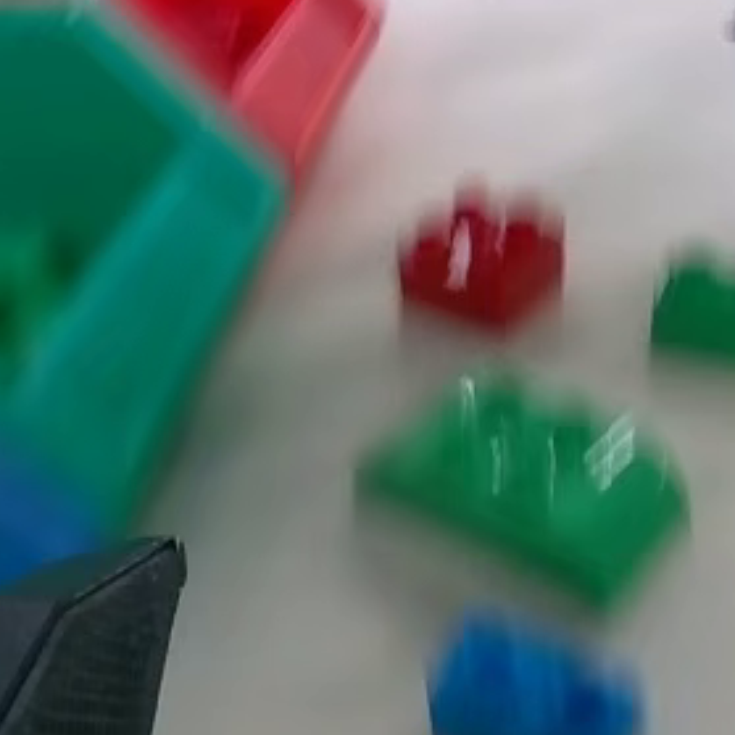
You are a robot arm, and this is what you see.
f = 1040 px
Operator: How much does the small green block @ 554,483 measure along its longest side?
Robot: It comes to about 0.057m.
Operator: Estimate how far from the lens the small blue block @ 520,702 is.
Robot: 0.162m or so.
